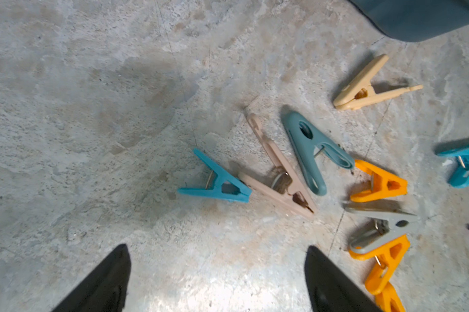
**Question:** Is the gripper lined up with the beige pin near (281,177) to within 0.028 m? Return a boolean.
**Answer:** False

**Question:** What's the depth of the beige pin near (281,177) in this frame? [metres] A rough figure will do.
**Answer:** 0.16

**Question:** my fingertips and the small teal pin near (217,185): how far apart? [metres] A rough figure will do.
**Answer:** 0.05

